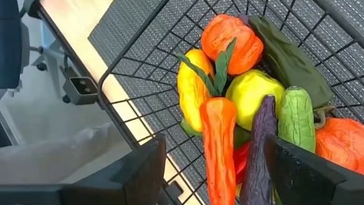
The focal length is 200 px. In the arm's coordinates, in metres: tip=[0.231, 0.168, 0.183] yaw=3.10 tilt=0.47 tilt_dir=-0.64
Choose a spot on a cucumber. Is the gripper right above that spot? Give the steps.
Cucumber: at (297, 120)
Going straight down, the gripper lands at: (252, 113)
Error right in the image: about 0.044 m
Error up in the image: about -0.001 m
Image right, in the arm's axes = (cos(yaw), sin(yaw)) = (cos(3.10), sin(3.10)) = (-0.999, 0.042)
Image up, in the arm's axes = (-sin(yaw), cos(yaw)) = (-0.042, -0.999)
Move = error right * image right + error up * image up = 0.044 * (-0.999, 0.042) + (-0.001) * (-0.042, -0.999) = (-0.044, 0.003) m
Goal = tip + move = (0.231, 0.168) + (-0.044, 0.003) = (0.187, 0.171) m
Distance to move = sqrt((-0.044)^2 + 0.003^2) = 0.044 m
Lined up (within 0.02 m)? 0.044 >= 0.02, so no
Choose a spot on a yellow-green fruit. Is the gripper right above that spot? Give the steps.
Yellow-green fruit: at (254, 95)
Going straight down, the gripper lands at: (252, 113)
Error right in the image: about 0.001 m
Error up in the image: about 0.019 m
Image right, in the arm's axes = (cos(yaw), sin(yaw)) = (cos(3.10), sin(3.10)) = (-0.999, 0.042)
Image up, in the arm's axes = (-sin(yaw), cos(yaw)) = (-0.042, -0.999)
Move = error right * image right + error up * image up = 0.001 * (-0.999, 0.042) + 0.019 * (-0.042, -0.999) = (-0.002, -0.019) m
Goal = tip + move = (0.231, 0.168) + (-0.002, -0.019) = (0.229, 0.149) m
Distance to move = sqrt((-0.002)^2 + (-0.019)^2) = 0.019 m
Lined up (within 0.02 m)? 0.019 < 0.02, so yes
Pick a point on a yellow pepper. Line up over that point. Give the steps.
Yellow pepper: at (189, 83)
Going straight down, the gripper lands at: (252, 113)
Error right in the image: about -0.077 m
Error up in the image: about 0.033 m
Image right, in the arm's axes = (cos(yaw), sin(yaw)) = (cos(3.10), sin(3.10)) = (-0.999, 0.042)
Image up, in the arm's axes = (-sin(yaw), cos(yaw)) = (-0.042, -0.999)
Move = error right * image right + error up * image up = -0.077 * (-0.999, 0.042) + 0.033 * (-0.042, -0.999) = (0.076, -0.036) m
Goal = tip + move = (0.231, 0.168) + (0.076, -0.036) = (0.307, 0.132) m
Distance to move = sqrt(0.076^2 + (-0.036)^2) = 0.084 m
Lined up before moving (within 0.02 m)? 0.084 >= 0.02, so no
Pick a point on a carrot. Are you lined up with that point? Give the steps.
Carrot: at (220, 148)
Going straight down, the gripper lands at: (252, 113)
Error right in the image: about -0.028 m
Error up in the image: about -0.037 m
Image right, in the arm's axes = (cos(yaw), sin(yaw)) = (cos(3.10), sin(3.10)) = (-0.999, 0.042)
Image up, in the arm's axes = (-sin(yaw), cos(yaw)) = (-0.042, -0.999)
Move = error right * image right + error up * image up = -0.028 * (-0.999, 0.042) + (-0.037) * (-0.042, -0.999) = (0.030, 0.036) m
Goal = tip + move = (0.231, 0.168) + (0.030, 0.036) = (0.261, 0.204) m
Distance to move = sqrt(0.030^2 + 0.036^2) = 0.047 m
Lined up (within 0.02 m)? 0.047 >= 0.02, so no
